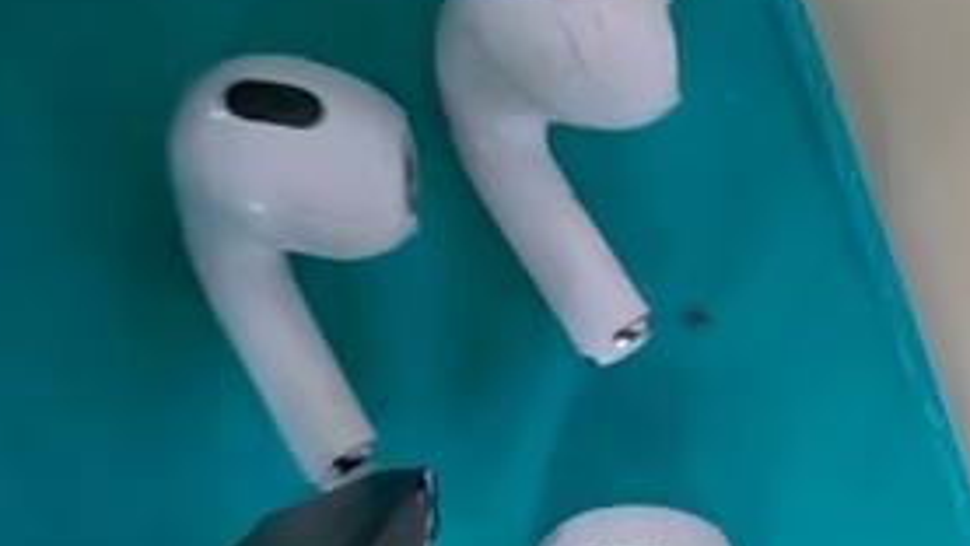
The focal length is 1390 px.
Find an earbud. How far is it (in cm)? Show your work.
Pixel: (292, 152)
Opposite edges: (294, 61), (294, 453)
Apparent size = 453 - 61 = 392 px
Physical size ≈ 3.1 cm
Depth = focal length * physical size / apparent size = 1390 * 3.1 / 392 = 11.0 cm
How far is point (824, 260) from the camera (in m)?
0.12
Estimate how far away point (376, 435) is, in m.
0.12
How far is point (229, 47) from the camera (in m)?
0.12
